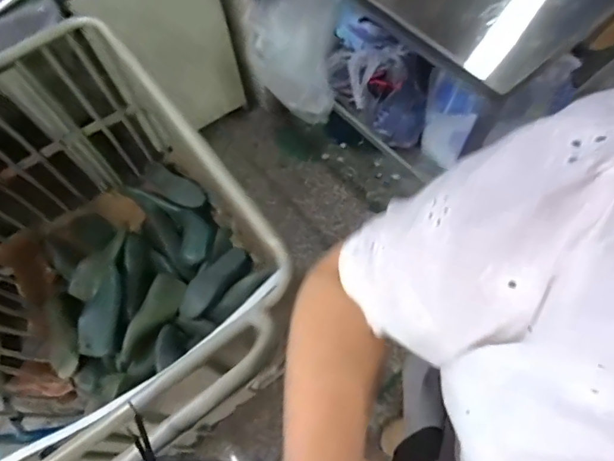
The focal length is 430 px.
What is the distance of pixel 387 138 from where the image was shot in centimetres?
117.1

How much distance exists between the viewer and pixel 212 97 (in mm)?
1528

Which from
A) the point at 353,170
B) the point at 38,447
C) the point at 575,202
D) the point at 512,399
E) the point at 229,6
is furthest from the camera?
the point at 353,170

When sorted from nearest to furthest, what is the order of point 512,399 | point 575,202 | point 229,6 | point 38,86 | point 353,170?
point 575,202 → point 512,399 → point 38,86 → point 229,6 → point 353,170

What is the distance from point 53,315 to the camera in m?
1.255

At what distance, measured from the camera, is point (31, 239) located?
1.296 meters

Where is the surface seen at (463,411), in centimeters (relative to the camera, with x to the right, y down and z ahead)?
(8.5, 9.9, 23.2)

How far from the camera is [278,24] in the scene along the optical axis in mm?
1254

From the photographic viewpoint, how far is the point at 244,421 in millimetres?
1231

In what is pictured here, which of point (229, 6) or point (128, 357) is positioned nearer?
point (128, 357)

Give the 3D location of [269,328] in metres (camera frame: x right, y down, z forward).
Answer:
(-0.052, 0.134, 0.584)

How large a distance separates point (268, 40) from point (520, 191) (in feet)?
4.137

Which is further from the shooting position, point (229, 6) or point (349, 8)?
point (229, 6)

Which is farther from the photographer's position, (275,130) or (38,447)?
(275,130)

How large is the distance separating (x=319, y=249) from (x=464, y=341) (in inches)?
49.49

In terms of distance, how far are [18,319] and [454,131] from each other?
1.237 meters

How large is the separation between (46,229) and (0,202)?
0.650 feet

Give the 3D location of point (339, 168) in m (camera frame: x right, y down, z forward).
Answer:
(0.128, -0.242, 1.677)

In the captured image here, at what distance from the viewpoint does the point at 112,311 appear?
116.4cm

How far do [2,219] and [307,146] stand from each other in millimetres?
1088

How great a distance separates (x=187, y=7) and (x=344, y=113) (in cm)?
54.3

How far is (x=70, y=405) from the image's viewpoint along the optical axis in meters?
1.235

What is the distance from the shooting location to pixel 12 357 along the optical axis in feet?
3.335
